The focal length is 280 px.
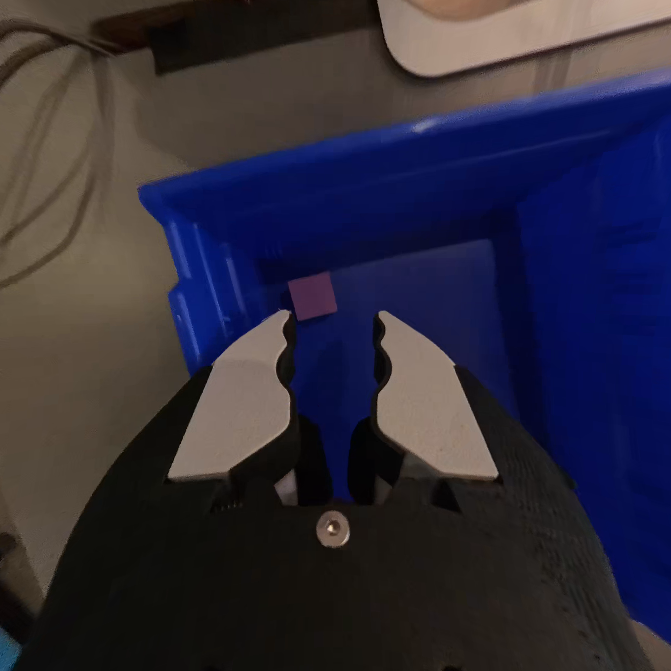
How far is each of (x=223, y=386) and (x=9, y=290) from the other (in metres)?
0.218

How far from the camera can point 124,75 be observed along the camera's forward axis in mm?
177

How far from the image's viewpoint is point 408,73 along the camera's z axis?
0.185 metres

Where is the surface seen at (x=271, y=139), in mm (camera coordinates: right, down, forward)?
(-42, -130, 186)

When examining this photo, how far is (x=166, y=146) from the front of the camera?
18.4cm

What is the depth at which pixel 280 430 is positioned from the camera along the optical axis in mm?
71

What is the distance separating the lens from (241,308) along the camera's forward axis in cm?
14.7

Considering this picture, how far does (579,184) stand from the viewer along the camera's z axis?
0.153m

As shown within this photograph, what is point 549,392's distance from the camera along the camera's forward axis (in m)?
0.204

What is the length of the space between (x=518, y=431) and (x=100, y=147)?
269 millimetres

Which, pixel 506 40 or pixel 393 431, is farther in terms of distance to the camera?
pixel 506 40

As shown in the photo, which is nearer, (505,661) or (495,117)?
(505,661)

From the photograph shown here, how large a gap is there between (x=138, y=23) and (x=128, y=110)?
5.1 cm

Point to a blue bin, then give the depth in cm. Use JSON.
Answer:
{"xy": [399, 159], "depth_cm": 10.7}

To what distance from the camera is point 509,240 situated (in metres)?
0.199

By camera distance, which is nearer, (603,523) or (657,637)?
(603,523)

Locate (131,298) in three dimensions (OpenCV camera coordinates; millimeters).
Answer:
(-141, -25, 194)

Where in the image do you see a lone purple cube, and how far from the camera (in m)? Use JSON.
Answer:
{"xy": [313, 297], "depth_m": 0.173}

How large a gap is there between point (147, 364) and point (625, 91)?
274 mm
